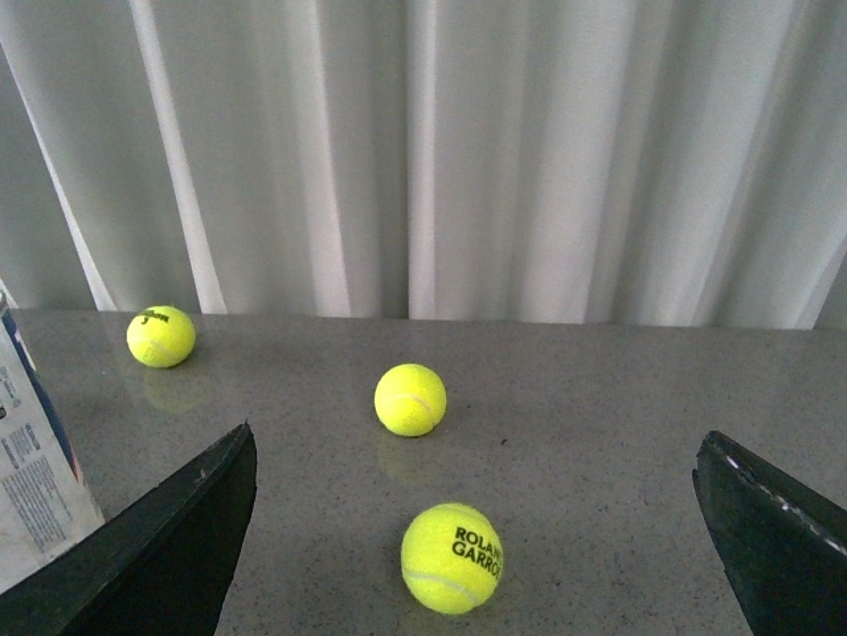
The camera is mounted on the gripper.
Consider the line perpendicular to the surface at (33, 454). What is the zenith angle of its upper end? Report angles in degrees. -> About 90°
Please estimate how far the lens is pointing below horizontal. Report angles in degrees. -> About 28°
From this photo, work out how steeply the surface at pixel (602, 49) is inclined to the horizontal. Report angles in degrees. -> About 84°
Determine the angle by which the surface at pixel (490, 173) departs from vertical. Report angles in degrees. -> About 4°
